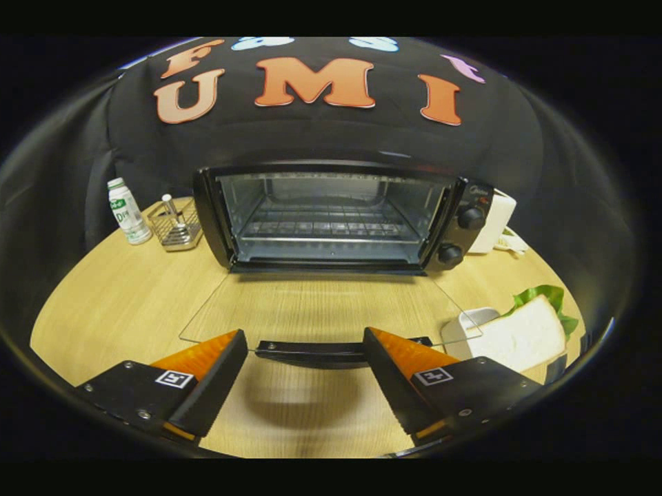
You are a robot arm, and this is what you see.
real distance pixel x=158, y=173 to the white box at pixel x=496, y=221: 1.047 m
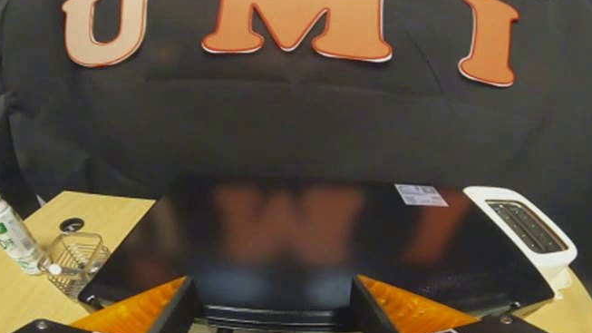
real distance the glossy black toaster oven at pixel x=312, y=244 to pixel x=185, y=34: 0.533 m
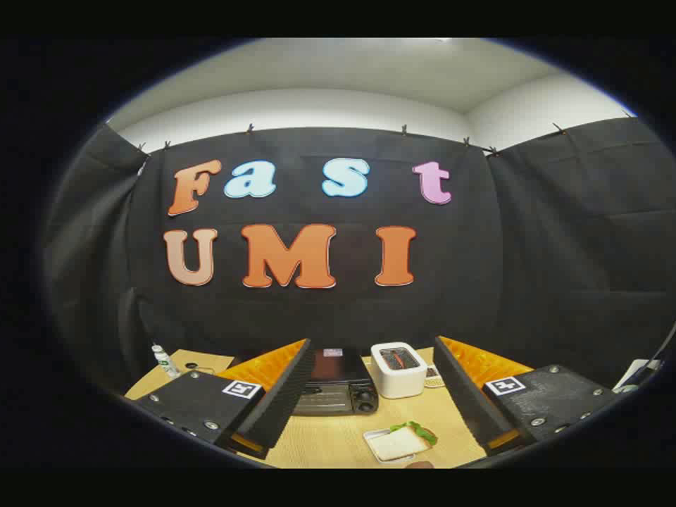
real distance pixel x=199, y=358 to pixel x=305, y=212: 0.871 m
